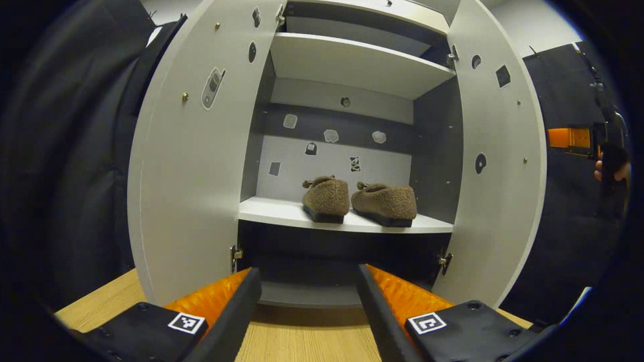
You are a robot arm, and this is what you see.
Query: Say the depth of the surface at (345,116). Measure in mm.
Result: Around 656 mm.
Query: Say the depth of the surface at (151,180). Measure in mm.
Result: Around 120 mm.
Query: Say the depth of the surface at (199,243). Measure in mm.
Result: Around 216 mm.
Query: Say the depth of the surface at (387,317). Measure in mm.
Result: Around 80 mm.
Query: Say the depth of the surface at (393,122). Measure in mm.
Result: Around 675 mm.
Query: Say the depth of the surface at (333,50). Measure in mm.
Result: Around 454 mm.
